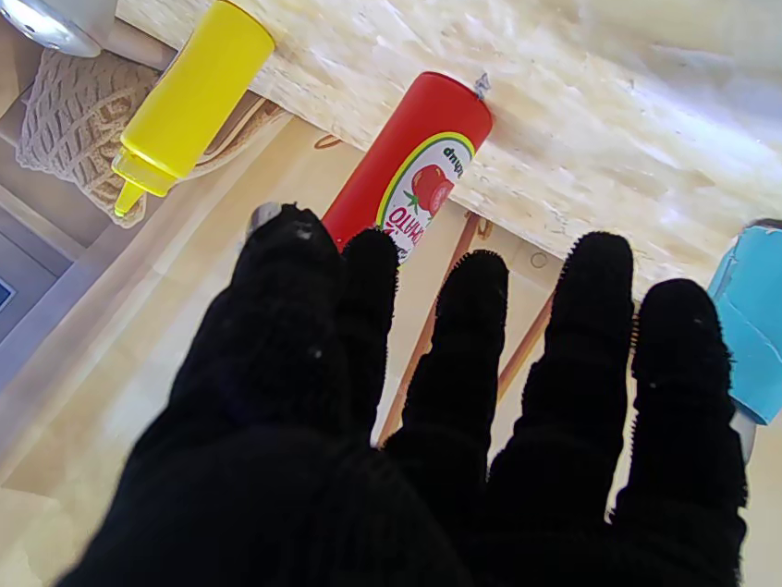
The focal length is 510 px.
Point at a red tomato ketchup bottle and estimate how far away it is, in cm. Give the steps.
Location: (407, 174)
Edge pixels: (372, 146), (446, 196)
Size in the image = √((446 − 372)² + (196 − 146)²) = 89 px
Real size ≈ 4.3 cm
Depth = focal length × real size / size in the image = 510 × 4.3 / 89 = 24.6 cm
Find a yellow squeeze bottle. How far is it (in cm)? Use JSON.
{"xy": [185, 112], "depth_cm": 32.3}
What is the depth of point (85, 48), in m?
0.181
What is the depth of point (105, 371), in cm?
48.5
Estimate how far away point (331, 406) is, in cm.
6.9
